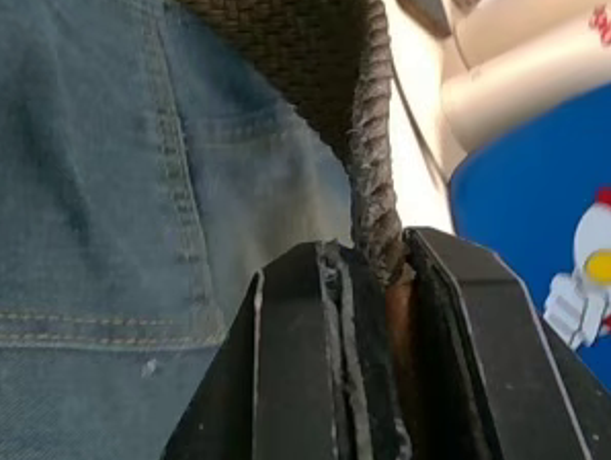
farther target (pixel (115, 231), pixel (214, 214)) ... Pixel (214, 214)
farther object (pixel (571, 411) | pixel (48, 276)) ... Pixel (48, 276)
viewer distance to pixel (429, 157) ... 0.57 m
pixel (130, 442) or pixel (394, 286) in front ... Pixel (394, 286)
